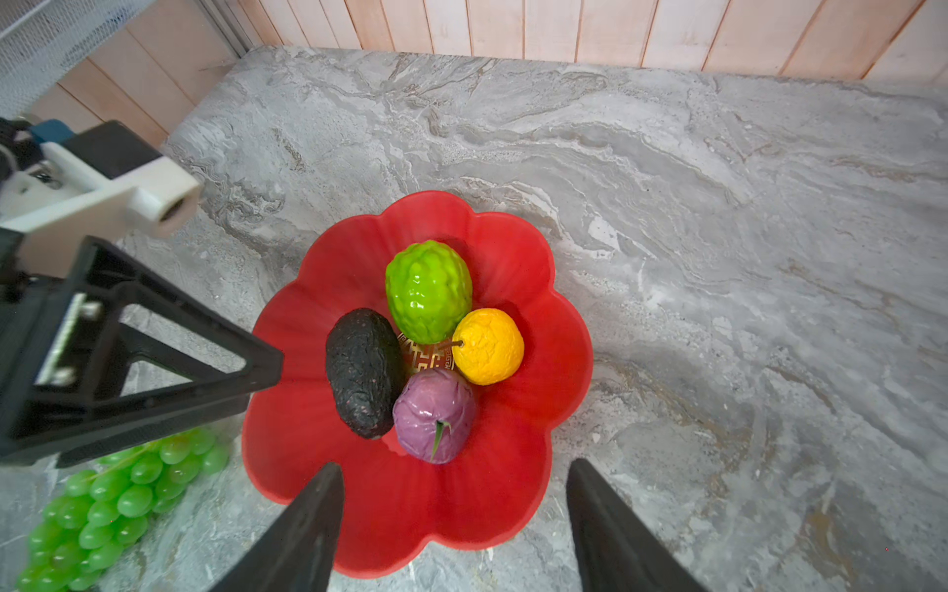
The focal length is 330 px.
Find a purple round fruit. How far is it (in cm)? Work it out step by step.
Location: (433, 415)
Endpoints: (399, 396), (470, 432)
Apparent size = √((470 - 399)² + (432 - 396)²) = 80 px
Physical size ≈ 5.2 cm
Distance = focal length × physical size / apparent size = 330 × 5.2 / 80 = 21.4 cm
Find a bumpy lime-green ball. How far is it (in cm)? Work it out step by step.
Location: (428, 292)
Endpoints: (388, 302), (471, 281)
Apparent size = √((471 - 388)² + (302 - 281)²) = 86 px
Physical size ≈ 6.3 cm
Distance = focal length × physical size / apparent size = 330 × 6.3 / 86 = 24.2 cm
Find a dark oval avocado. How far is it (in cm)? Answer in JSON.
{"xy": [364, 371], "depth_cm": 23.2}
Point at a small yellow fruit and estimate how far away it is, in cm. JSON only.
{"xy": [487, 346], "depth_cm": 22.0}
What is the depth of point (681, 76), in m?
0.35
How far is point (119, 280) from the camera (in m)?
0.12
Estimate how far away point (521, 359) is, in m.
0.24
